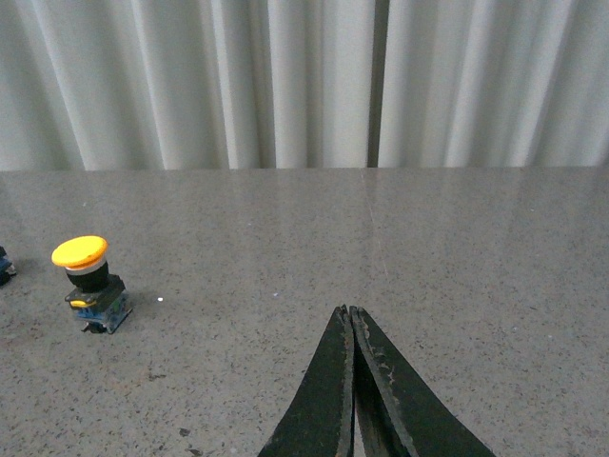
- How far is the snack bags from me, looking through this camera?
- Not in view
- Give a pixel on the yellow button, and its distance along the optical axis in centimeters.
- column 88, row 282, 29.6 cm
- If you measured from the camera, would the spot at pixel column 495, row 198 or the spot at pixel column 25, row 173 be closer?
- The spot at pixel column 495, row 198
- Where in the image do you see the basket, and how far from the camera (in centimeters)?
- Not visible
